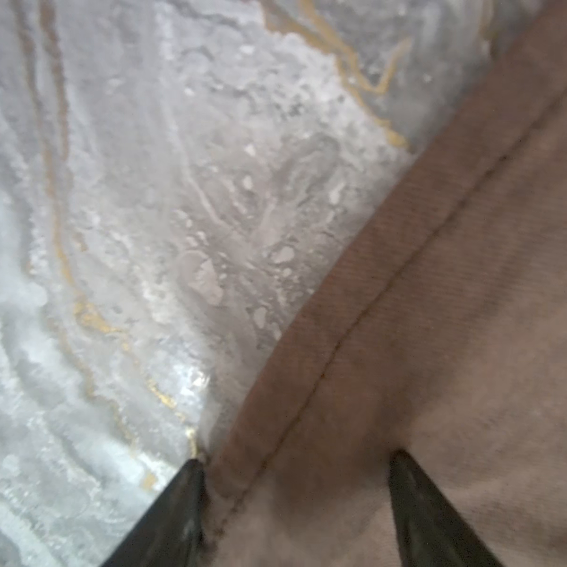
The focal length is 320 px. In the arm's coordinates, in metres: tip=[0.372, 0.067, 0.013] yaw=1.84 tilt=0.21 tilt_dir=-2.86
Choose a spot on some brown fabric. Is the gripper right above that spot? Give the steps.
Brown fabric: pixel (471, 361)
Spot straight below the gripper: (293, 476)
Error right in the picture ≈ 0.047 m
Error up in the picture ≈ 0.036 m
Picture right, in the arm's axes = (cos(yaw), sin(yaw)) = (cos(1.84), sin(1.84)) = (-0.266, 0.964)
Picture up, in the arm's axes = (-sin(yaw), cos(yaw)) = (-0.964, -0.266)
Move = error right × picture right + error up × picture up = 0.047 × (-0.266, 0.964) + 0.036 × (-0.964, -0.266) = (-0.047, 0.036) m
Goal = tip + move = (0.372, 0.067) + (-0.047, 0.036) = (0.325, 0.103) m
Length of the move = √((-0.047)² + 0.036²) = 0.059 m
Lined up (within 0.02 m)? 0.059 ≥ 0.02, so no
